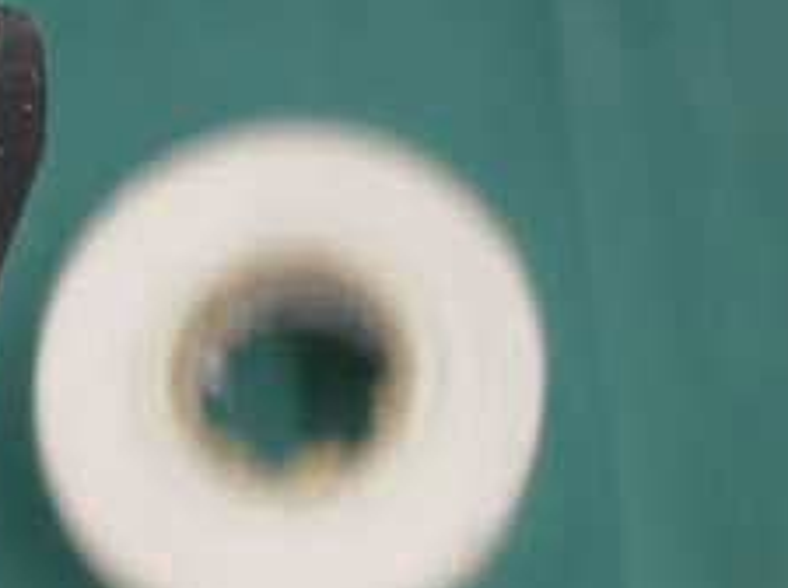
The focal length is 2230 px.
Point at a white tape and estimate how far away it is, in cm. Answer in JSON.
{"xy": [316, 222], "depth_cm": 34.9}
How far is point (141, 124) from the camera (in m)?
0.38
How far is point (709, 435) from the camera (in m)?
0.35
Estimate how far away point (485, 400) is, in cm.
33.6
